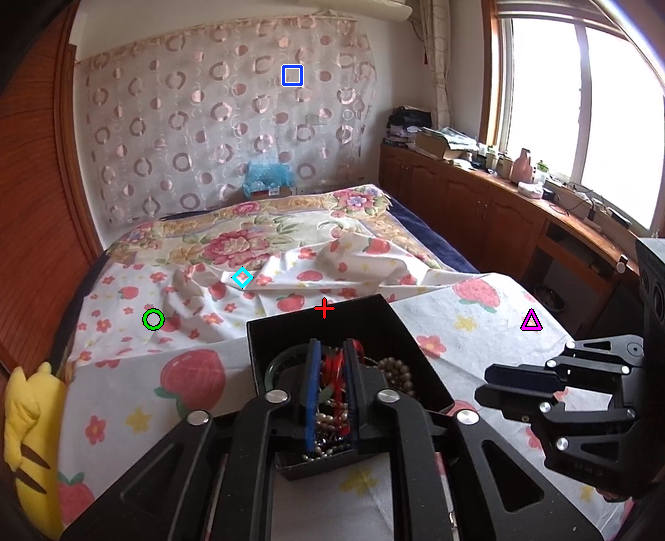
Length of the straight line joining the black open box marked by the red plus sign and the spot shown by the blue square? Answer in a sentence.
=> I get 1.924m.
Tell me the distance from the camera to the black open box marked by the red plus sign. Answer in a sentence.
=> Its depth is about 0.225m.
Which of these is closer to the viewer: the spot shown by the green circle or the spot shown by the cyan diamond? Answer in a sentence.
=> The spot shown by the green circle is closer to the camera.
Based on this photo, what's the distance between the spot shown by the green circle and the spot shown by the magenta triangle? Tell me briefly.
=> 0.867m or so.
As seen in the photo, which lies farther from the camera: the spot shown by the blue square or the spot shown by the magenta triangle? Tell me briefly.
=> the spot shown by the blue square
